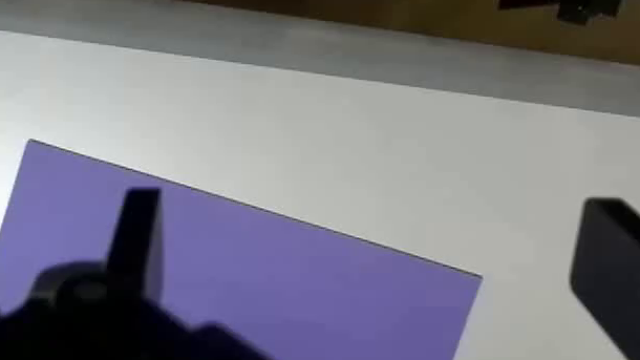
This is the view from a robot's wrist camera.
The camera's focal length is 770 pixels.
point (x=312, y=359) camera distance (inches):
21.7
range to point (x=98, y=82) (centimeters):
48.2
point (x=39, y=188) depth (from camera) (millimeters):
488
